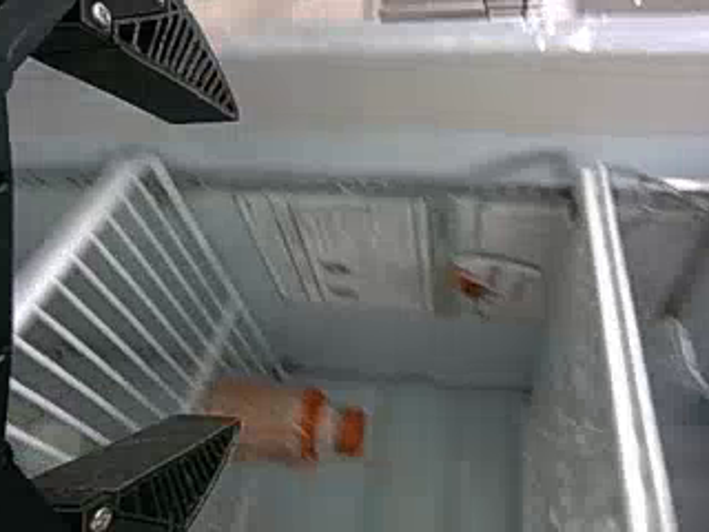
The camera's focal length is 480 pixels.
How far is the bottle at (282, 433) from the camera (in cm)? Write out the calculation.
Actual span ≈ 5.4 cm
Endpoints: (280, 461), (287, 388)
Span in pixels = sqrt((287 - 280)^2 + (461 - 388)^2) = 73 px
Distance = focal length * actual span / span in pixels = 480 * 5.4 / 73 = 35.5 cm
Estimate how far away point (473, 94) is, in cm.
26.2
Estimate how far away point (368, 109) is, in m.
0.28
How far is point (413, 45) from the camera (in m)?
0.25
